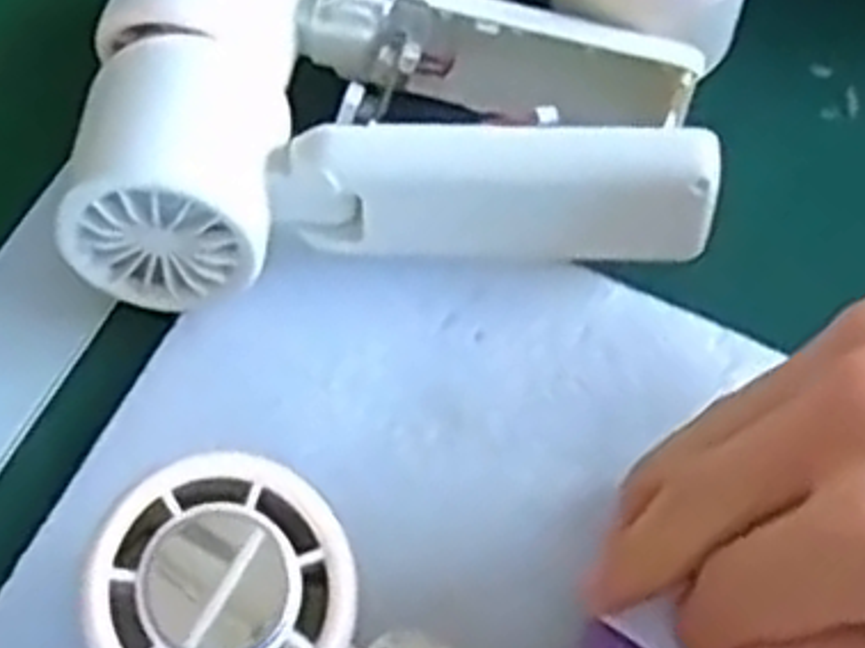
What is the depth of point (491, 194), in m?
0.324
